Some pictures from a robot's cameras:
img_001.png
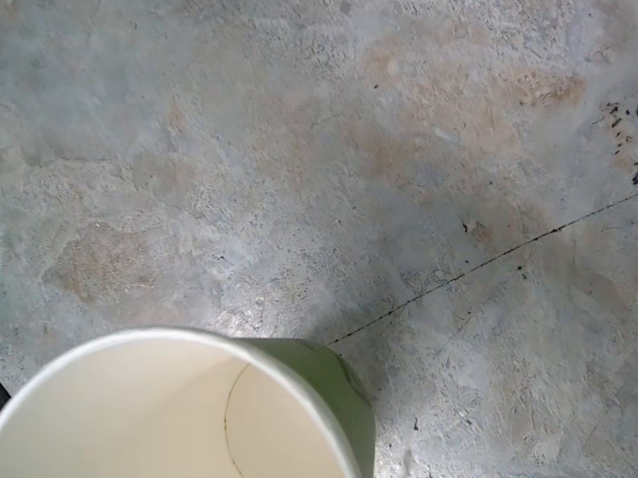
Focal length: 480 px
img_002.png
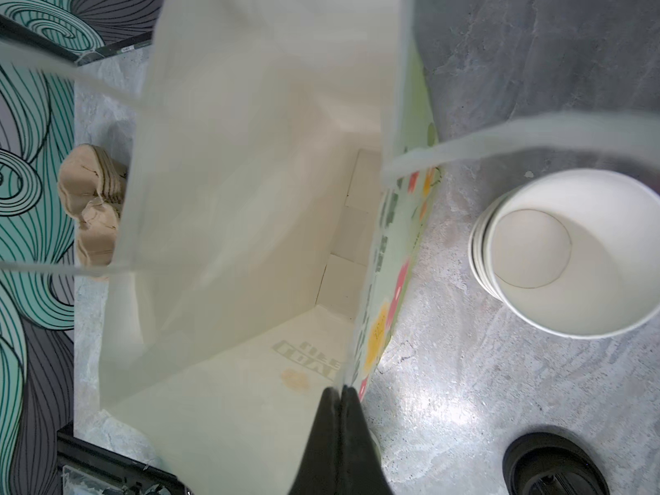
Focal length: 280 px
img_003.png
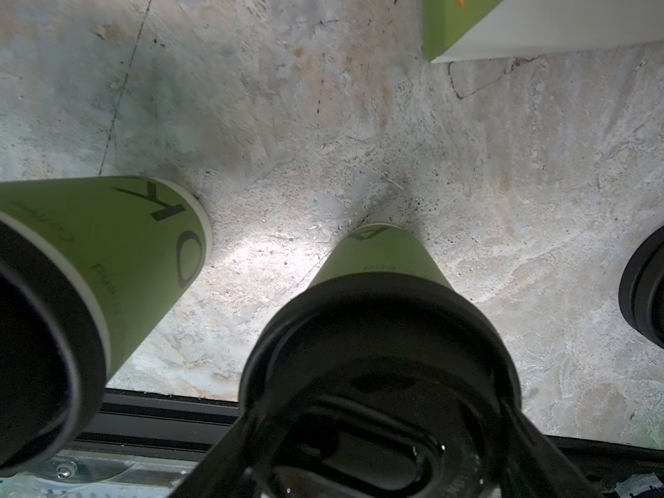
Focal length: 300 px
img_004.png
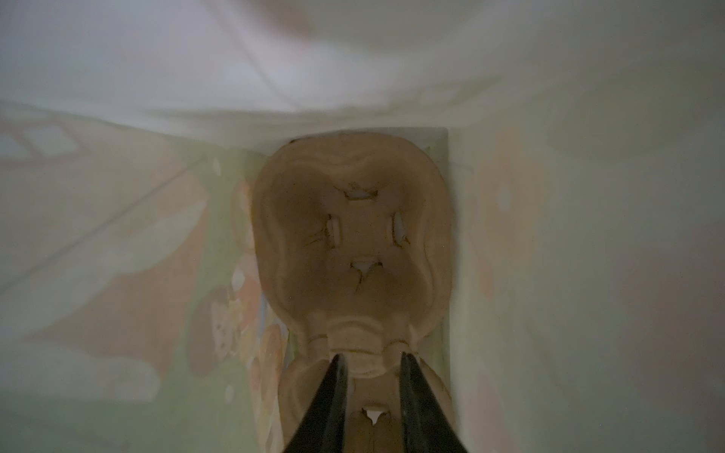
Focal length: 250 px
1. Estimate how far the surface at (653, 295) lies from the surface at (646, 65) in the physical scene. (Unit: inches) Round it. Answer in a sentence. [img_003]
A straight line from the surface at (646, 65) to the surface at (653, 295) would be 5 inches long.
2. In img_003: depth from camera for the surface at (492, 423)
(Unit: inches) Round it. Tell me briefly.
The surface at (492, 423) is at a depth of 3 inches.
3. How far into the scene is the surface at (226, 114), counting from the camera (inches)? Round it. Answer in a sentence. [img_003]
The picture puts the surface at (226, 114) at a depth of 7 inches.
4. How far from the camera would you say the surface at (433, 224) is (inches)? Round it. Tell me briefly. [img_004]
The depth of the surface at (433, 224) is 5 inches.
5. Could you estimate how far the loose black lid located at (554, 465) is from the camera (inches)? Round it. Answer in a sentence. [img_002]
The z-distance from the camera to the loose black lid located at (554, 465) is 11 inches.
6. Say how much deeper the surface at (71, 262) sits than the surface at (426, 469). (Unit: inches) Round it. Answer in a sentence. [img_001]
Behind the surface at (426, 469), at a greater camera distance, sits the surface at (71, 262), by 2 inches.
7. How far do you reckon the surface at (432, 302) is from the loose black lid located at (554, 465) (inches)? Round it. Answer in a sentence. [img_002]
Measured point to point, the surface at (432, 302) and the loose black lid located at (554, 465) are 7 inches apart.
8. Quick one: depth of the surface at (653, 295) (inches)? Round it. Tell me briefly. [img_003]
The depth of the surface at (653, 295) is 6 inches.
